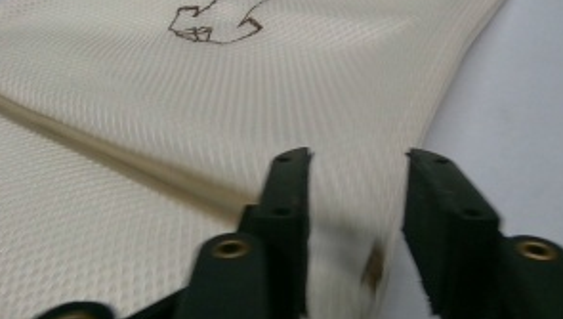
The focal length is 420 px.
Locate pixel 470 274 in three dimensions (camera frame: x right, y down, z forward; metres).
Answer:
(0.035, 0.021, 0.073)

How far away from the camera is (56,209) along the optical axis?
0.575ft

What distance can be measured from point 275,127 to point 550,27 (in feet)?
0.509

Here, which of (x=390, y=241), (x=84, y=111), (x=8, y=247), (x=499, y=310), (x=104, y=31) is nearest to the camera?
(x=499, y=310)

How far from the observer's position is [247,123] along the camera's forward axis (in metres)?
0.187

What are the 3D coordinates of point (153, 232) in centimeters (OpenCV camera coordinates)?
(-4.6, 2.7, 15.7)

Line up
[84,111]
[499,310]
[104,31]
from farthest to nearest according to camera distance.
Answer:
[104,31] → [84,111] → [499,310]

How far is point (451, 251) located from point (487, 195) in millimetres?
89

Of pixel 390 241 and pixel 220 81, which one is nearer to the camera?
pixel 390 241

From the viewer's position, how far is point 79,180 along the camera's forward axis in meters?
0.185

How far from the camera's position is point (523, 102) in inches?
6.92

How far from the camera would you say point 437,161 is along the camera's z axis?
0.310 feet

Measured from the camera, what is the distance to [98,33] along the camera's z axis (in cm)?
25.3

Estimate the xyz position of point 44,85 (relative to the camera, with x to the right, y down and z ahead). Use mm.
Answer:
(-117, -37, 219)

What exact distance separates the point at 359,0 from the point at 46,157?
18.2 cm

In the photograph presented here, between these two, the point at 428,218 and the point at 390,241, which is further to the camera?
the point at 390,241

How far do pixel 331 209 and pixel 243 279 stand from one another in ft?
0.268

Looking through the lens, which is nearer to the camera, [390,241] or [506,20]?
[390,241]

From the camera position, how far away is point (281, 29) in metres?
0.231

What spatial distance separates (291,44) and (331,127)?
66 millimetres

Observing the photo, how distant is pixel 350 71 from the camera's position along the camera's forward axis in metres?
0.203

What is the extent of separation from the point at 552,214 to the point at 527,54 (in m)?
0.094

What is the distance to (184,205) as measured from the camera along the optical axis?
0.168 metres
